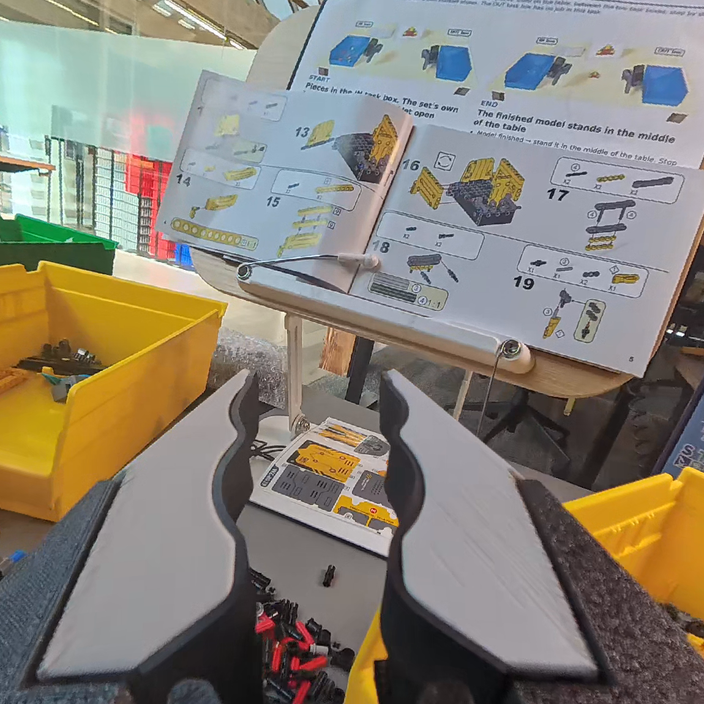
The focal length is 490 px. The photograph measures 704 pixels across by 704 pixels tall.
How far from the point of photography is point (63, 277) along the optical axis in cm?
53.6

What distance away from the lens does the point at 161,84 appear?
4641 millimetres

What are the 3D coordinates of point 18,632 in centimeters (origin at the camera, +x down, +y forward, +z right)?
(3.8, 5.9, -4.5)

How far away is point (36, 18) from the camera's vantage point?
16.834 ft

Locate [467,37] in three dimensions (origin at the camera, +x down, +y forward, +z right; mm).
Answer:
(-212, 386, 78)

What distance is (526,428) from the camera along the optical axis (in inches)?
102.57

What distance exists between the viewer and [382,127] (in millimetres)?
359

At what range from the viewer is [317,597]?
28.6cm

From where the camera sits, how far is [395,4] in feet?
1.35

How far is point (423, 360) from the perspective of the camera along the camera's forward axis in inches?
142.34

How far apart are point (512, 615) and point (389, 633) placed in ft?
0.07

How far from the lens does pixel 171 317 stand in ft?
1.75

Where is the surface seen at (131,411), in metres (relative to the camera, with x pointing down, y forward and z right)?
(0.048, 0.357, -0.165)
